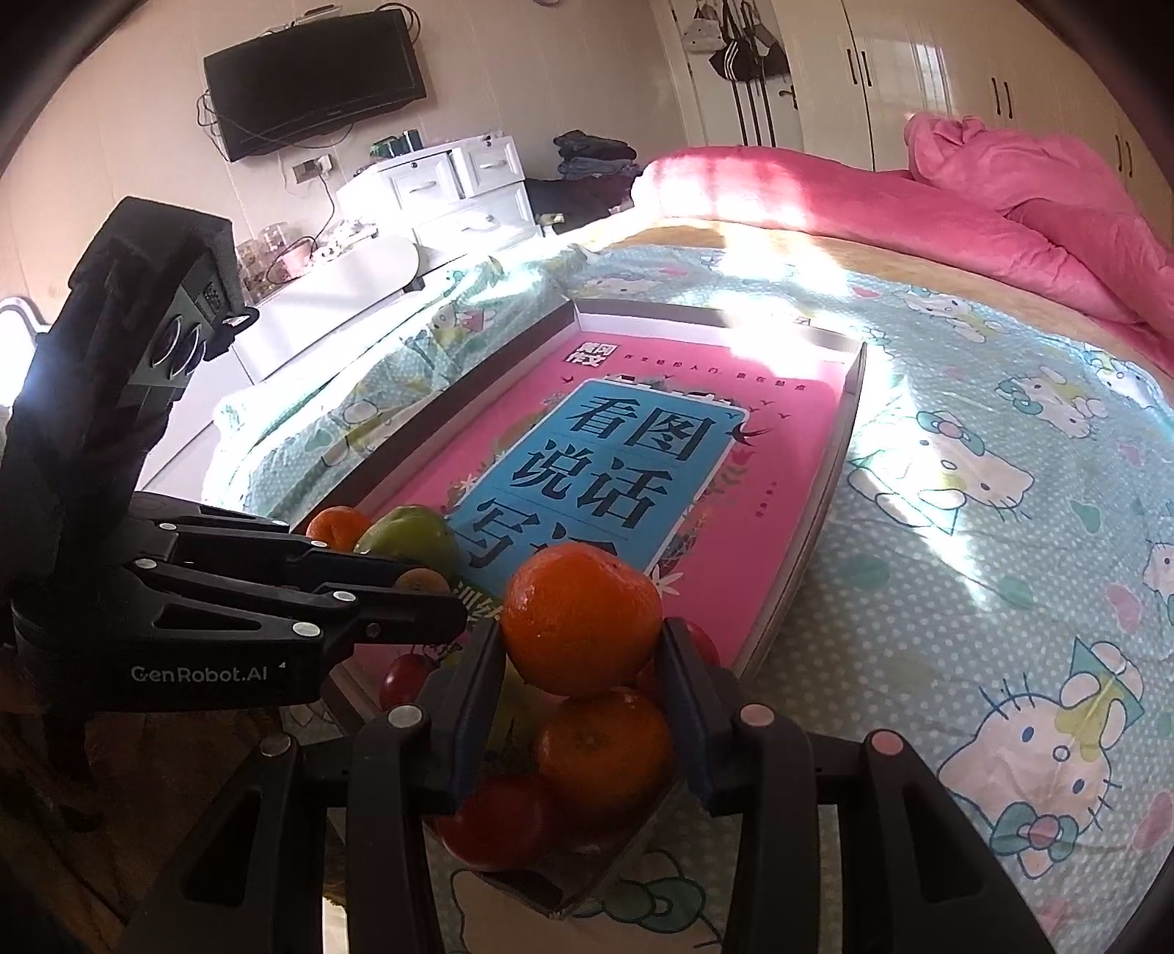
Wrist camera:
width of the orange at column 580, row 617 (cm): 4.0
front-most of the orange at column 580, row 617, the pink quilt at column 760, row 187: orange
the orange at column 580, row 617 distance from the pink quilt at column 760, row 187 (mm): 762
